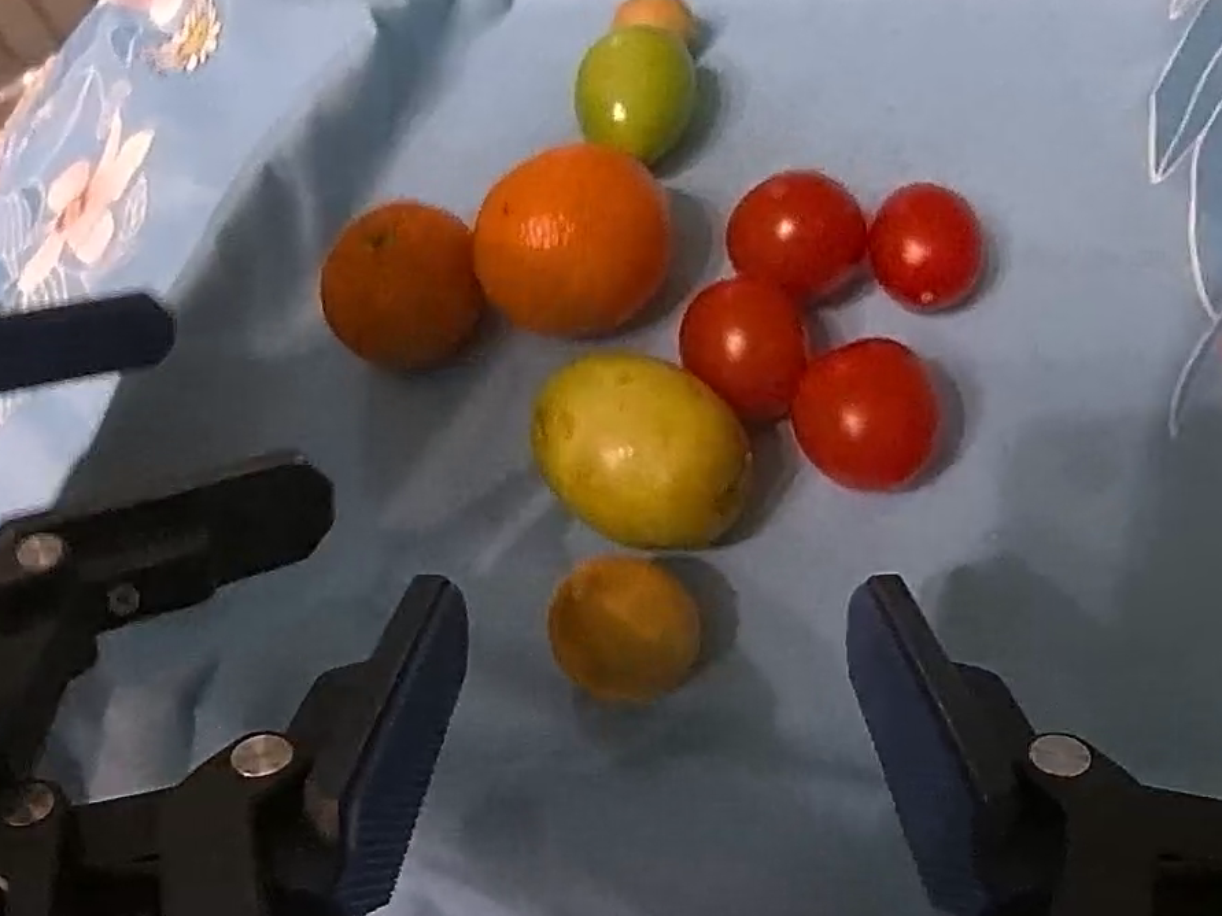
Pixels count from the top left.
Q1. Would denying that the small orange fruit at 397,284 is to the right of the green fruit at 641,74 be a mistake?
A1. no

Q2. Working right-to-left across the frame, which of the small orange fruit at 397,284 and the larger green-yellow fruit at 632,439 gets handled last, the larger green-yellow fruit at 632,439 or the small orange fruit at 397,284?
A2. the small orange fruit

